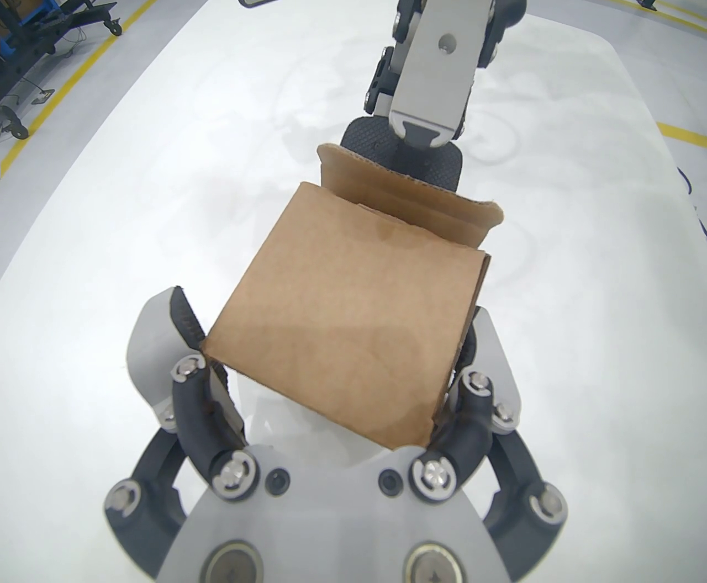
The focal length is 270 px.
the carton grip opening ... 8.1 centimetres
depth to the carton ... 8.8 centimetres
